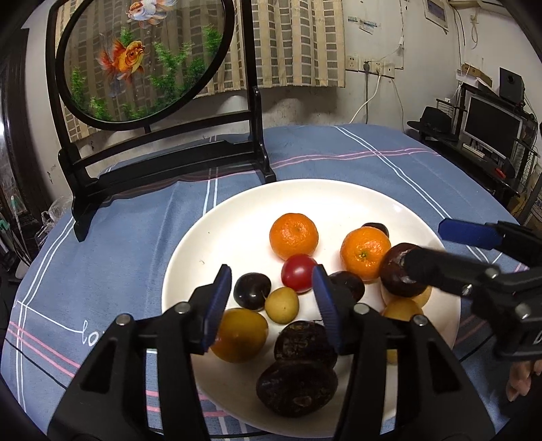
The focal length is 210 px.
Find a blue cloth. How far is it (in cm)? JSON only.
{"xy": [338, 156], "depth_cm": 35.2}
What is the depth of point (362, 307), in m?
0.075
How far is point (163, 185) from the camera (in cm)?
33.1
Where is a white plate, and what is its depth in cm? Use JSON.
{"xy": [190, 258], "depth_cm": 17.9}
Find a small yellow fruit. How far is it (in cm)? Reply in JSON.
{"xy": [281, 304], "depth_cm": 13.5}
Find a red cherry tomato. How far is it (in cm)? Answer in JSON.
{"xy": [298, 272], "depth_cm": 15.3}
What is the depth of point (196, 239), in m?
0.193
